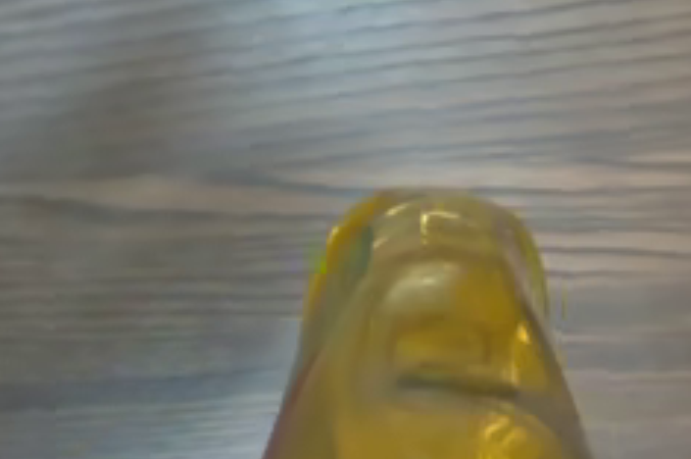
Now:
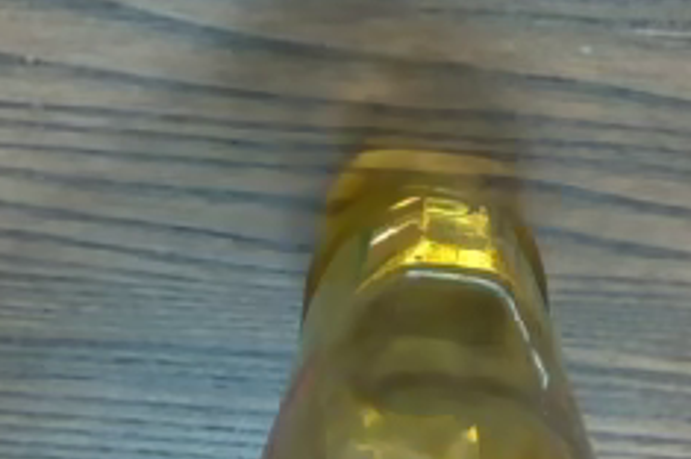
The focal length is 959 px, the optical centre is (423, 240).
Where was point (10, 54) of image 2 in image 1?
[208, 212]
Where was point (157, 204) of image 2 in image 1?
[290, 284]
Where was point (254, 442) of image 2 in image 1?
hidden
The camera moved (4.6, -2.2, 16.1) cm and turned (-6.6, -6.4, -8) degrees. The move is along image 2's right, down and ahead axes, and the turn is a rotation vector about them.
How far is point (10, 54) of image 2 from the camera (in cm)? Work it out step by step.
In image 1: (208, 212)
Lens distortion: small
Corrected for the turn = (208, 212) rotated by (6.6, 6.4, 8) degrees = (330, 80)
Disparity in x = 330 - 10 = 320 px
Pixels from centre = 330 - 423 = -93 px
Depth = (focal length * move right - pixels from centre * move ahead) / disparity = (959 * 4.6 - (-93) * 16.1) / 320 = (4411.4 - (-1497.3)) / 320 = 5908.7 / 320 = 18.5 cm
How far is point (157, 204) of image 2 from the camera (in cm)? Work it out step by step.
In image 1: (290, 284)
Lens distortion: small
Corrected for the turn = (290, 284) rotated by (6.6, 6.4, 8) degrees = (400, 162)
Disparity in x = 400 - 157 = 243 px
Pixels from centre = 400 - 423 = -23 px
Depth = (focal length * move right - pixels from centre * move ahead) / disparity = (959 * 4.6 - (-23) * 16.1) / 243 = (4411.4 - (-370.3)) / 243 = 4781.7 / 243 = 19.7 cm
